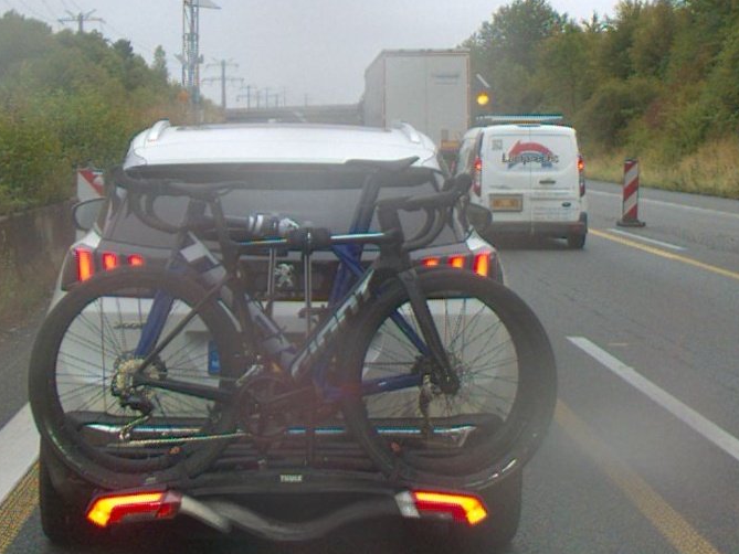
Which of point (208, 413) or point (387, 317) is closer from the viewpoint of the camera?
point (387, 317)

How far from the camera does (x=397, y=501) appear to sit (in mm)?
5497

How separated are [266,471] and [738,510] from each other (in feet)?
9.03

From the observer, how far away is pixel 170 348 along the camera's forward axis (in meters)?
6.07

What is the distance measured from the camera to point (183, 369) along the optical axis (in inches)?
242

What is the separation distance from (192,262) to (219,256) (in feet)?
0.40

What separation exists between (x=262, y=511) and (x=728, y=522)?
265 cm

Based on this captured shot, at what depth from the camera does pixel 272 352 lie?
242 inches

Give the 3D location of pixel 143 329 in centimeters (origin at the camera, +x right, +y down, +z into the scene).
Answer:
(-79, 17, 619)

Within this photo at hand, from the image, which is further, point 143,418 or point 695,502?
point 695,502

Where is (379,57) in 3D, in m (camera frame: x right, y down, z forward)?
(0.27, -6.10, 51.73)

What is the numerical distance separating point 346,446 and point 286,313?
77 centimetres

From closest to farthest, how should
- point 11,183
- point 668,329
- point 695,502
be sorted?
point 695,502, point 668,329, point 11,183

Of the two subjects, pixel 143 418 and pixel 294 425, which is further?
pixel 143 418

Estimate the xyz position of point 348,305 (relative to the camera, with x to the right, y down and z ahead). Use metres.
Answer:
(-0.07, 0.09, 5.84)

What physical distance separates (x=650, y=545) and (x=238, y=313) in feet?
6.26

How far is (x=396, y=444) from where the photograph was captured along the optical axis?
561 centimetres

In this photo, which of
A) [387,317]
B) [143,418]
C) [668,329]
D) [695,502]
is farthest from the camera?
[668,329]

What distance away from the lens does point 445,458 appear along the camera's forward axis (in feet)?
19.9

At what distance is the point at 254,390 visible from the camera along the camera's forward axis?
5.56 m

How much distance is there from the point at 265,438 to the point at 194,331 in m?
0.63

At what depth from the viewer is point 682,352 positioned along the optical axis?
1329 cm

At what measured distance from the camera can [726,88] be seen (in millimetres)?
76614
